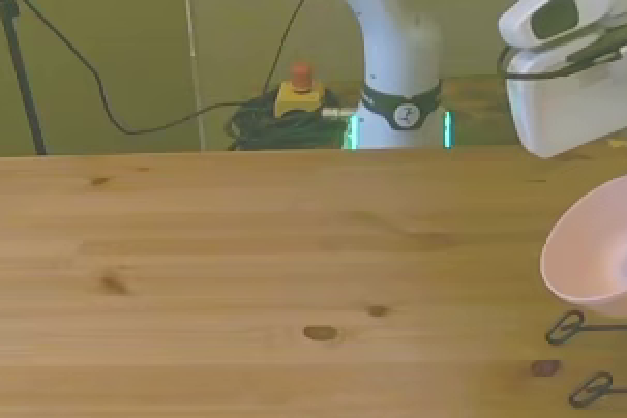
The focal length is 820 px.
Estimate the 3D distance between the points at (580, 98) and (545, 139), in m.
0.036
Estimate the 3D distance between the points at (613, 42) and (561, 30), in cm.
4.3
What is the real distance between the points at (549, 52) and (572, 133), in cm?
6.1
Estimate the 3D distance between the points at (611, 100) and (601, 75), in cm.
1.9
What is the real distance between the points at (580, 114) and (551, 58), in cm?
4.7
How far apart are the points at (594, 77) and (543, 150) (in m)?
0.059
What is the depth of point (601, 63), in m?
0.560
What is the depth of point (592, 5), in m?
0.530
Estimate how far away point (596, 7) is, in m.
0.530
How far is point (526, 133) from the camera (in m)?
0.573
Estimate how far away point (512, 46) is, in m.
0.561
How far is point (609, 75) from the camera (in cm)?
56.0
